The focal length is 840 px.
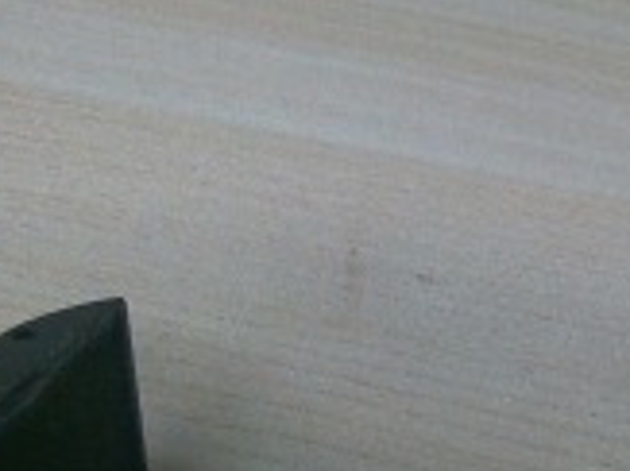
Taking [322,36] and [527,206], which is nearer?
[527,206]

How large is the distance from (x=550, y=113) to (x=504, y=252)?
0.082ft

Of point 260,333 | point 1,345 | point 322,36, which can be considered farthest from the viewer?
point 322,36

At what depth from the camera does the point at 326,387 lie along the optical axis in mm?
105

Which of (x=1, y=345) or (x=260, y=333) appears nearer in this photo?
(x=1, y=345)

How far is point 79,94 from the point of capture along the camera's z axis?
0.135 m

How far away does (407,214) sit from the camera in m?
0.116

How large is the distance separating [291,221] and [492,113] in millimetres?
34

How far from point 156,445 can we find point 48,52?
6.8 centimetres

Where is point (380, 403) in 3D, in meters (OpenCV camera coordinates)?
(0.008, 0.021, 0.103)

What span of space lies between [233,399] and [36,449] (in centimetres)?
3.8

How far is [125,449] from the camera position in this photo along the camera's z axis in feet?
0.275

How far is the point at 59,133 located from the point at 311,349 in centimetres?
5.2

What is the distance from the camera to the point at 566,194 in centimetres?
11.4

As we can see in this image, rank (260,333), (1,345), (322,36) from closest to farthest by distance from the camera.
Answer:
(1,345)
(260,333)
(322,36)

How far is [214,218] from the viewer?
0.120 meters

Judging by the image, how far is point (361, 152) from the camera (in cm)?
12.3

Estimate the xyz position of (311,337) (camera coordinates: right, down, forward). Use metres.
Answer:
(0.000, 0.013, 0.109)

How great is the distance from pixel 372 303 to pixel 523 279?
20mm

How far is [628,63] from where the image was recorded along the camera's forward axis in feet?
0.410

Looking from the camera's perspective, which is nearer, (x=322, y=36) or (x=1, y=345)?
(x=1, y=345)

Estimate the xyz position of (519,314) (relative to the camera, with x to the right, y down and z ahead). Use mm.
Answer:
(27, 10, 106)

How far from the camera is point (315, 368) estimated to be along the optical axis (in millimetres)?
107
